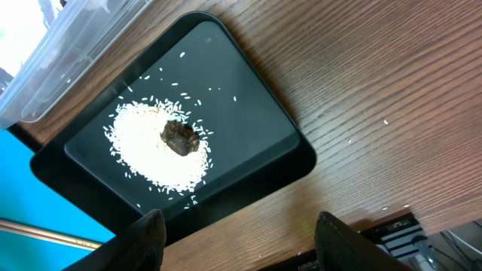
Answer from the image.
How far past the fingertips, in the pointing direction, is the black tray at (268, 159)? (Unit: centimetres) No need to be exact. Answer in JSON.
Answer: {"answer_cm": 18}
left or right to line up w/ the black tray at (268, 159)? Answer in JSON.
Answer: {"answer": "right"}
